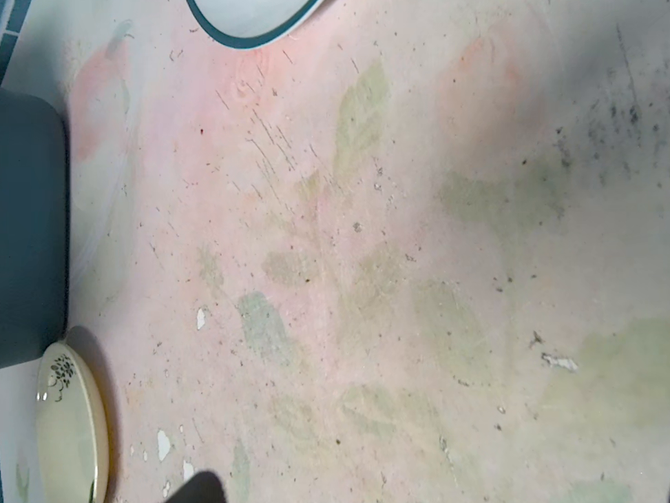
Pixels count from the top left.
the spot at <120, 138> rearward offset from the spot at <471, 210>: 235 millimeters
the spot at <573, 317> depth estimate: 135 millimeters
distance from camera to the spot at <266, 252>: 259 millimeters
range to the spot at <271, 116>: 251 millimeters
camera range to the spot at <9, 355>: 465 millimeters
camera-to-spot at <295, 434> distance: 245 millimeters
